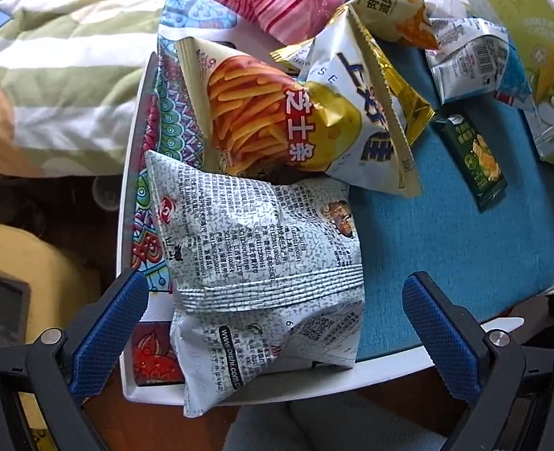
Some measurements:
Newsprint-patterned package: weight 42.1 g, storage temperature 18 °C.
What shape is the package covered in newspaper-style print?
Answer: It is roughly rectangular, with a crimped band across it.
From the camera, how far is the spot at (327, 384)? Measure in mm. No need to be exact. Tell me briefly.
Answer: Close to 147 mm.
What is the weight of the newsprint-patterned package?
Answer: 42.1 g
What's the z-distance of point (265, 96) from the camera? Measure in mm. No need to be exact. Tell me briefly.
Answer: About 130 mm.
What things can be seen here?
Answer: Snack packets, a white-edged tray, striped fabric, gripper fingers
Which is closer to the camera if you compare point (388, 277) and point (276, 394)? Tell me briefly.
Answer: Point (276, 394) is closer to the camera.
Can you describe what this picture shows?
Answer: A gripper's two fingers reach toward a newsprint-patterned package lying among colourful snack packets on a white-edged surface.
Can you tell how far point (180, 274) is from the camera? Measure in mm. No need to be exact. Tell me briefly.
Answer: Approximately 112 mm.
